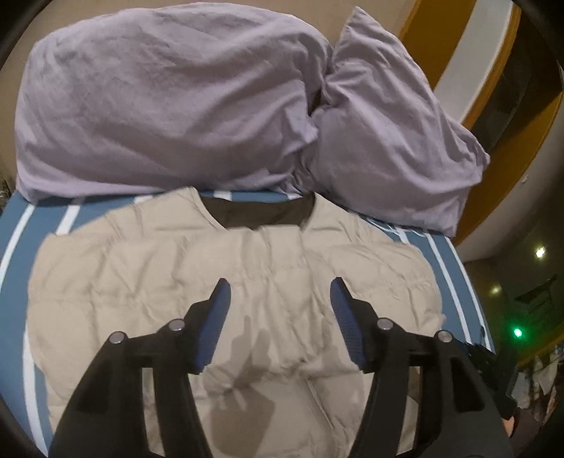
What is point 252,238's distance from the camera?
0.752 feet

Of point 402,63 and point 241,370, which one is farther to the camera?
point 402,63

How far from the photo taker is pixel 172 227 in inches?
9.71

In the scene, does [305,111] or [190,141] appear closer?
[190,141]

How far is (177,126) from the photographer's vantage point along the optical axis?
237 millimetres

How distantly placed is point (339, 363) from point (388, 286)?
12.0 cm

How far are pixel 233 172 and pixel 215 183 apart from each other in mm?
34

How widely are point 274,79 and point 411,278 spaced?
35.0 cm

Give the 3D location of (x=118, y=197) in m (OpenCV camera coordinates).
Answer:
(-0.262, -0.055, 0.275)

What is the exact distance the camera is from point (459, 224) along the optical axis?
122.3cm

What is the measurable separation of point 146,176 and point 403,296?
0.397 meters

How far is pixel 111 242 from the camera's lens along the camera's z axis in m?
0.204

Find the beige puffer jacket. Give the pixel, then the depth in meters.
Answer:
(247, 282), 0.208 meters

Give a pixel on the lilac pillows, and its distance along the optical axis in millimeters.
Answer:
(169, 95), 212 millimeters

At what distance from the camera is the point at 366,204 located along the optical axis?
1.343 ft

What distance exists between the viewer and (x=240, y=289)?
203mm

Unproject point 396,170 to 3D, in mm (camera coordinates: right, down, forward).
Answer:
(207, -110, 342)

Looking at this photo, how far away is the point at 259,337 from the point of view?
0.181 m
